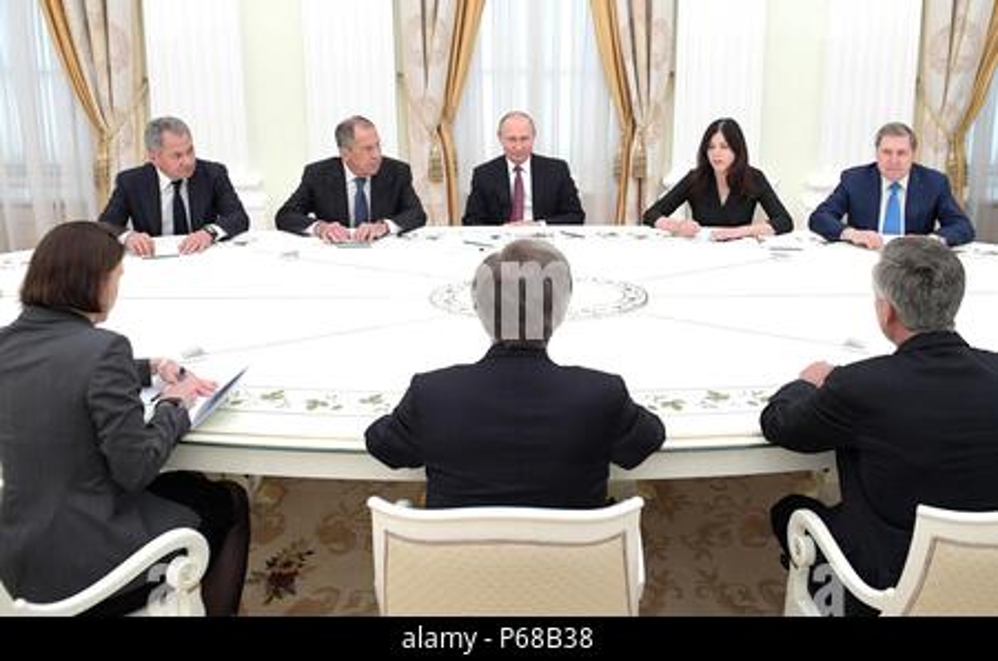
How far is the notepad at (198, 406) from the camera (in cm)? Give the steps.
Opposite edges: (141, 391), (242, 377)
Real size ≈ 23.5 cm
Size in the image = sqrt((242 - 141)^2 + (391 - 377)^2) = 102 px
Focal length ≈ 960 px
Distance from the camera = focal length * real size / size in the image = 960 * 23.5 / 102 = 221.2 cm
